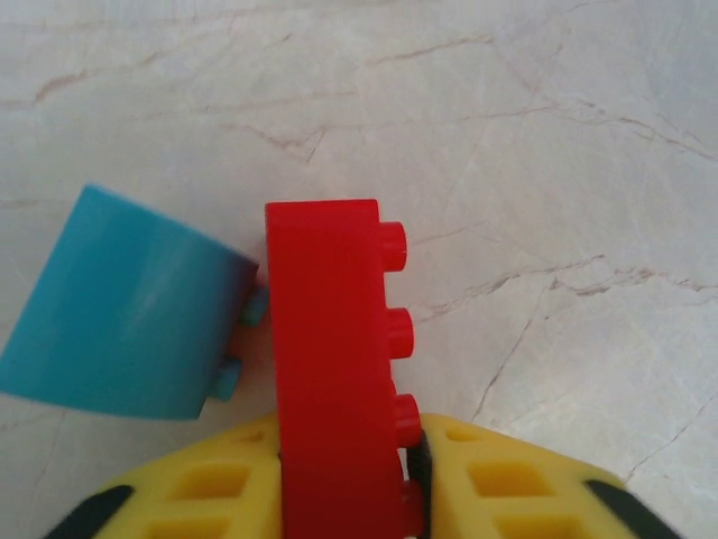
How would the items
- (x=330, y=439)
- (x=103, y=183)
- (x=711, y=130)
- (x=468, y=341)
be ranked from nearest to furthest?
(x=330, y=439) < (x=103, y=183) < (x=468, y=341) < (x=711, y=130)

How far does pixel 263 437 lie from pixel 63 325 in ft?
0.121

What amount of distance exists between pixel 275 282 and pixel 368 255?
0.62 inches

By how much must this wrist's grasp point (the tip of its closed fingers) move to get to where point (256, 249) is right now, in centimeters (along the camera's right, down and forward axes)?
(-2.3, -4.0, 0.8)

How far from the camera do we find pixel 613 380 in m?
0.126

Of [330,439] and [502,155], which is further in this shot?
[502,155]

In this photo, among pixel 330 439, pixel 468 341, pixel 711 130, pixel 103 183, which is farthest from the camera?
pixel 711 130

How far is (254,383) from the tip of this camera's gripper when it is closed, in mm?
26

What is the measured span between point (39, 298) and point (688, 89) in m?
0.185

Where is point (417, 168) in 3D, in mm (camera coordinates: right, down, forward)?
(17, -26, 113)

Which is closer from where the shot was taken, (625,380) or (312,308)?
(312,308)

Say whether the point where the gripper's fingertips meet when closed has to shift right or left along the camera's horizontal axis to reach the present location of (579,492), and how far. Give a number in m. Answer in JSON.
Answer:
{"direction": "right", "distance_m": 0.030}

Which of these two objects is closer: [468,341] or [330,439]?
[330,439]

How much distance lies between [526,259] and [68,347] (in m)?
0.107

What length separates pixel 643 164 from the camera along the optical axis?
135mm

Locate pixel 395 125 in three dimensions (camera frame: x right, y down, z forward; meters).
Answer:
(0.011, -0.037, 0.112)

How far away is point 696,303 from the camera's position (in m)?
0.137

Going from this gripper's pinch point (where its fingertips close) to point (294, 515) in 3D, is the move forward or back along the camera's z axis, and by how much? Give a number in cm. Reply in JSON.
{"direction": "back", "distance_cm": 2.5}

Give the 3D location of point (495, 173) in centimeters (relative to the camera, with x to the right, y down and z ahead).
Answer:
(3.9, -2.7, 12.0)

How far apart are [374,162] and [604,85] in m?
0.080

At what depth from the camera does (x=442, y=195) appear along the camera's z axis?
0.115 metres

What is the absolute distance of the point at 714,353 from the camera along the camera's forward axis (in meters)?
0.138

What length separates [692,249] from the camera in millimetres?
138

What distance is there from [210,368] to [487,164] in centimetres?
8.7

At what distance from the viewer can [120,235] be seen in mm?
66

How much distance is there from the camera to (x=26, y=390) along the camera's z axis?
61mm

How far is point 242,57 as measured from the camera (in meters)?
0.103
